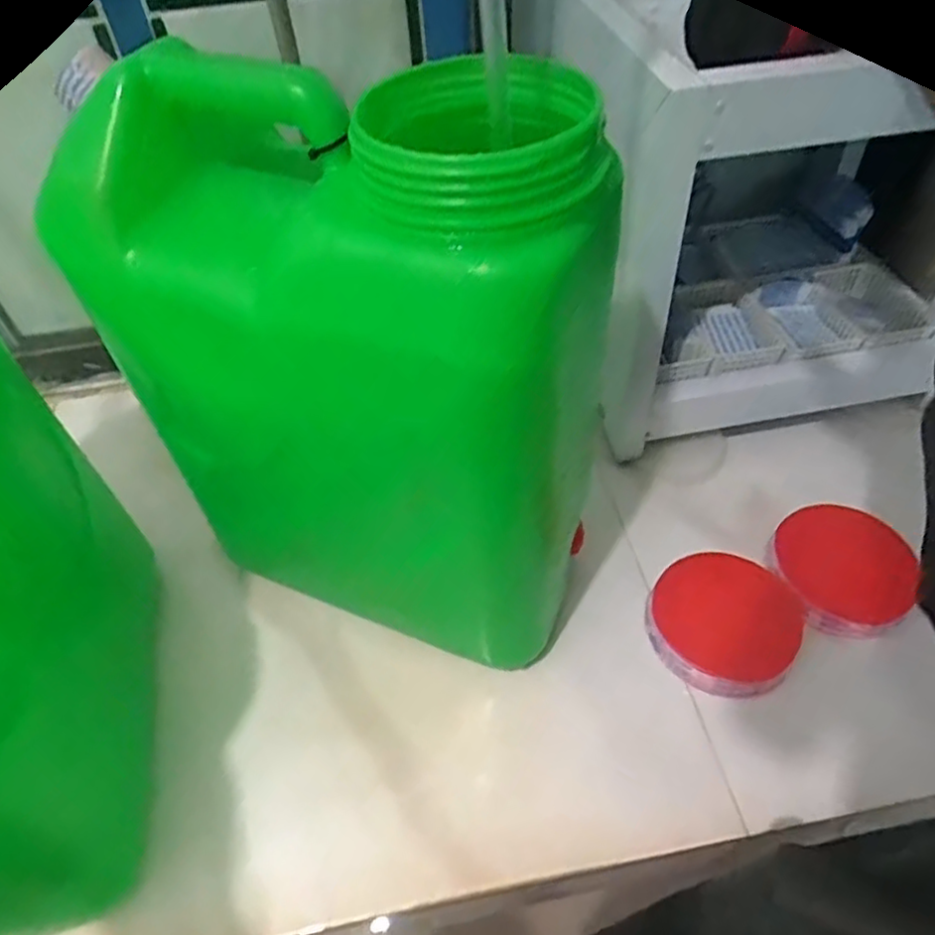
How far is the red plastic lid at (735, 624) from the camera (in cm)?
57.0
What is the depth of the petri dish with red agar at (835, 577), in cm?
60.0
